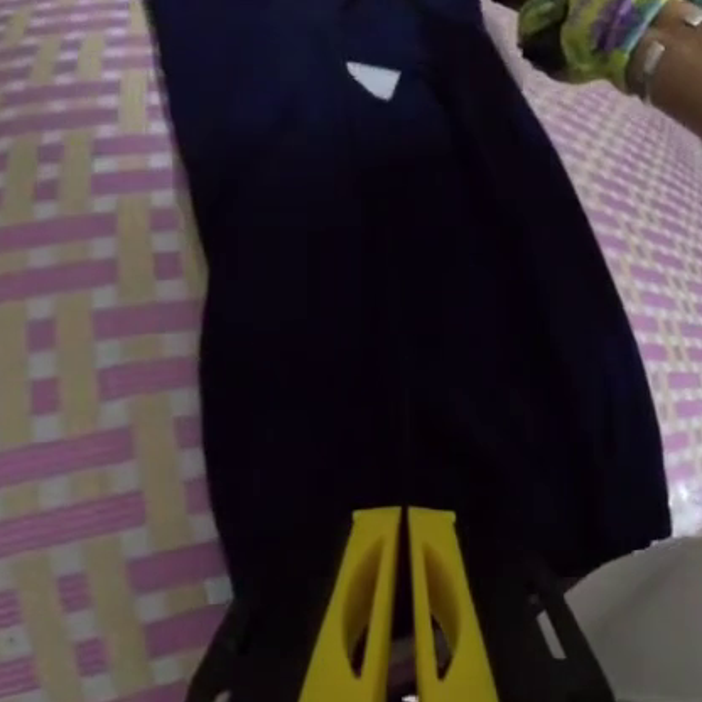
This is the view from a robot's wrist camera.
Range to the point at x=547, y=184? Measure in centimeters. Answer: Around 40.6 cm.
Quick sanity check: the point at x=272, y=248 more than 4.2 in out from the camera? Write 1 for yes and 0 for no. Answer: 1
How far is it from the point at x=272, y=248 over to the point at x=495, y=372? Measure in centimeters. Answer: approx 15.2 cm
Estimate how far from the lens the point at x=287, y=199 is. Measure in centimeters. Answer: I'd say 28.0 cm.
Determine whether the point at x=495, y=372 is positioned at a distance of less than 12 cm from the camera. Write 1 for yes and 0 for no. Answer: 0
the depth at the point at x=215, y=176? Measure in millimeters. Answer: Around 270 mm.
